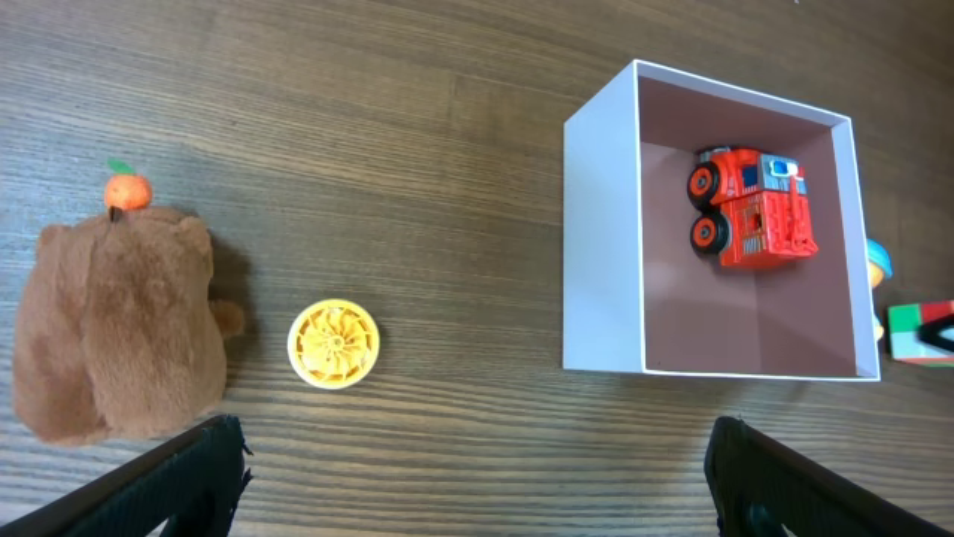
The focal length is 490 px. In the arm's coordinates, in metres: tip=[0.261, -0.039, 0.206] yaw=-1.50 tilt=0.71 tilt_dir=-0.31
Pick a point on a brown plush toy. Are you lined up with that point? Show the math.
Brown plush toy: pixel (124, 328)
Where the gripper would land if it went straight down: (368, 386)
Error right in the image ≈ -0.108 m
Error up in the image ≈ 0.027 m
Image right, in the arm's axes = (cos(yaw), sin(yaw)) = (cos(-1.50), sin(-1.50)) = (0.071, -0.997)
Image up, in the arm's axes = (-sin(yaw), cos(yaw)) = (0.997, 0.071)
Move = error right · image right + error up · image up = -0.108 · (0.071, -0.997) + 0.027 · (0.997, 0.071) = (0.019, 0.110) m
New position = tip + move = (0.261, -0.039) + (0.019, 0.110) = (0.280, 0.071) m
Distance to move = √(0.019² + 0.110²) = 0.112 m
Lined up (within 0.02 m)? 0.112 ≥ 0.02, so no
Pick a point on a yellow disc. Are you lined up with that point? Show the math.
Yellow disc: pixel (333, 334)
Where the gripper would land if it went straight down: (368, 386)
Error right in the image ≈ -0.024 m
Error up in the image ≈ 0.030 m
Image right, in the arm's axes = (cos(yaw), sin(yaw)) = (cos(-1.50), sin(-1.50)) = (0.071, -0.997)
Image up, in the arm's axes = (-sin(yaw), cos(yaw)) = (0.997, 0.071)
Move = error right · image right + error up · image up = -0.024 · (0.071, -0.997) + 0.030 · (0.997, 0.071) = (0.028, 0.026) m
New position = tip + move = (0.261, -0.039) + (0.028, 0.026) = (0.289, -0.013) m
Distance to move = √(0.028² + 0.026²) = 0.038 m
Lined up (within 0.02 m)? 0.038 ≥ 0.02, so no
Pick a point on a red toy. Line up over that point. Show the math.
Red toy: pixel (747, 184)
Where the gripper would land if it went straight down: (368, 386)
Error right in the image ≈ 0.265 m
Error up in the image ≈ 0.147 m
Image right, in the arm's axes = (cos(yaw), sin(yaw)) = (cos(-1.50), sin(-1.50)) = (0.071, -0.997)
Image up, in the arm's axes = (-sin(yaw), cos(yaw)) = (0.997, 0.071)
Move = error right · image right + error up · image up = 0.265 · (0.071, -0.997) + 0.147 · (0.997, 0.071) = (0.165, -0.254) m
New position = tip + move = (0.261, -0.039) + (0.165, -0.254) = (0.426, -0.293) m
Distance to move = √(0.165² + (-0.254)²) = 0.303 m
Lined up before moving (within 0.02 m)? 0.303 ≥ 0.02, so no
